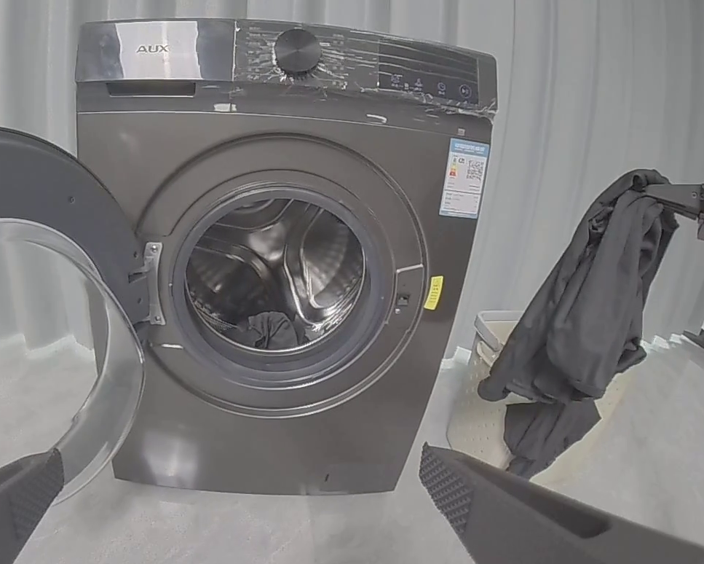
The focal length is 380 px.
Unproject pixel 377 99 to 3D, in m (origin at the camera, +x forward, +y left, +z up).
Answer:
(0.480, -0.043, 0.239)

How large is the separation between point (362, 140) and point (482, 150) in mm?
187

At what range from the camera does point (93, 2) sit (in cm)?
68.0

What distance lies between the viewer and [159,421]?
0.586 metres

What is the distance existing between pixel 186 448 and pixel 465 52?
2.628 feet

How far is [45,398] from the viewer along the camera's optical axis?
33.0cm

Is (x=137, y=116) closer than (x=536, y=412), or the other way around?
(x=137, y=116)

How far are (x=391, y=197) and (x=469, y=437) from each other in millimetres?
642

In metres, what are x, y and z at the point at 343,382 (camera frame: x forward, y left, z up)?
(0.644, 0.011, -0.170)

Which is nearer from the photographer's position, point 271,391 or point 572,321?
point 572,321

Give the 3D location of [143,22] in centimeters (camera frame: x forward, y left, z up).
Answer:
(36.8, 24.6, 34.1)

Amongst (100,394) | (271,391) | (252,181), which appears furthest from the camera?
(271,391)

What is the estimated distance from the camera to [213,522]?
24.80 inches

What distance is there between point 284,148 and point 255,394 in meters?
0.400

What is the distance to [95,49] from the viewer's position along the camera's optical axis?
356 millimetres

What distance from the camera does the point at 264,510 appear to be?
0.690 metres

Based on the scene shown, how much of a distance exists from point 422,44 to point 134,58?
0.388 metres

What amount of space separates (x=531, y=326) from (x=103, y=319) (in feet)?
1.751

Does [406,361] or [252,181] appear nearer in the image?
[252,181]

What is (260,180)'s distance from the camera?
493 millimetres

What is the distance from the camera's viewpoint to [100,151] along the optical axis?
1.344 feet

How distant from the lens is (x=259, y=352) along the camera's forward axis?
0.663 metres

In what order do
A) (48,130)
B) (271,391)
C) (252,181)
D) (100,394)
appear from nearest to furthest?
(100,394), (252,181), (271,391), (48,130)
